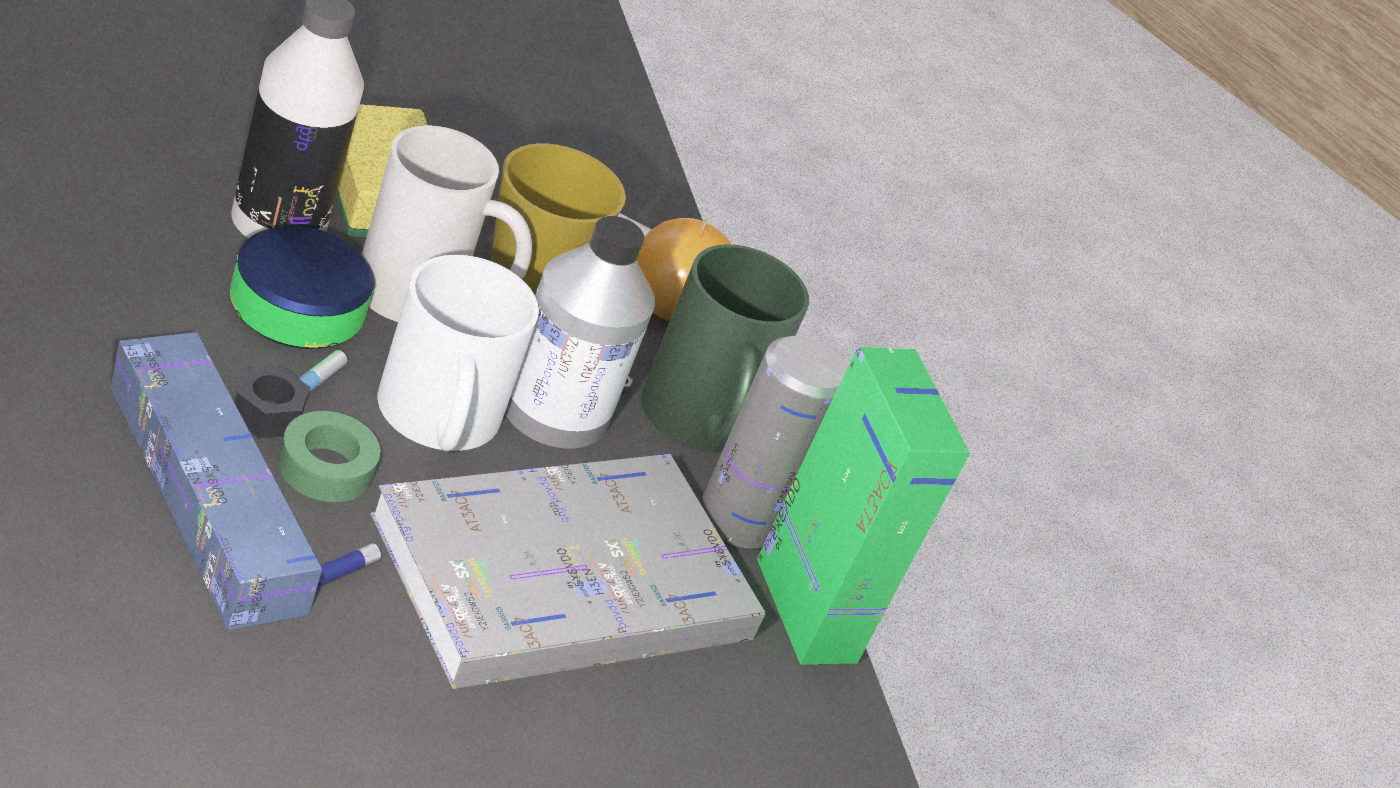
I want to know how far the battery at (x=349, y=563) is from the camera. Measure in m. 1.20 m
Estimate how far from the lens the nut at (x=272, y=390) is. Measure in m. 1.28 m
Camera distance of point (x=644, y=223)? Measure in m. 1.55 m
I need to know if the can at (x=301, y=287) is closer than 2 m to the camera. Write 1 for yes and 0 for no. 1
How much further away from here is point (x=727, y=229) than the bottle at (x=301, y=125)? Measure in m. 1.46 m
Quick check: how far is the bottle at (x=301, y=125) from the can at (x=301, y=287)? Measure in m. 0.10 m
Could you estimate how much farther point (x=364, y=131) is from the camera than point (x=870, y=578)? Measure in m. 0.23 m
How long would a straight line from the battery at (x=349, y=563) to point (x=870, y=578) be? Measure in m. 0.29 m
